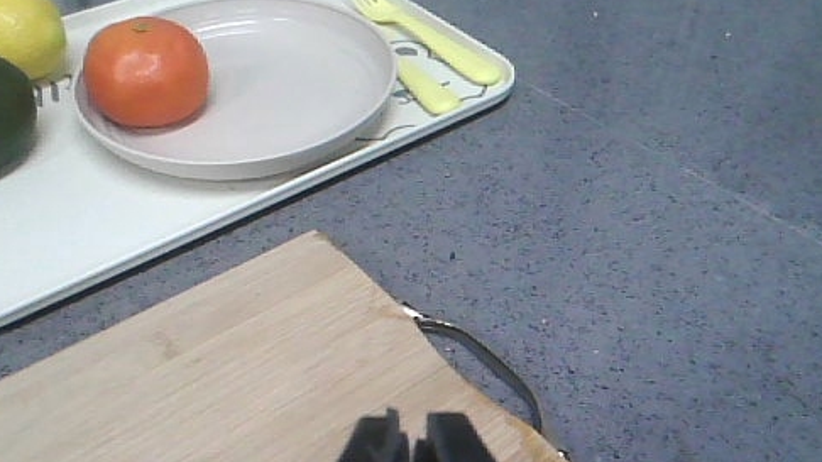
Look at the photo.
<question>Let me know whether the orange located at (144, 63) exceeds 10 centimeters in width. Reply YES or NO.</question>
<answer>NO</answer>
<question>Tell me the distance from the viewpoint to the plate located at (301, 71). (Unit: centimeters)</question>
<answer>~56.5 centimeters</answer>
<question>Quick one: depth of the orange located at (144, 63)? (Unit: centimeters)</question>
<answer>~47.4 centimeters</answer>
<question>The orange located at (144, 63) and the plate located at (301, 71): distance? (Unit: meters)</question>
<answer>~0.121 meters</answer>
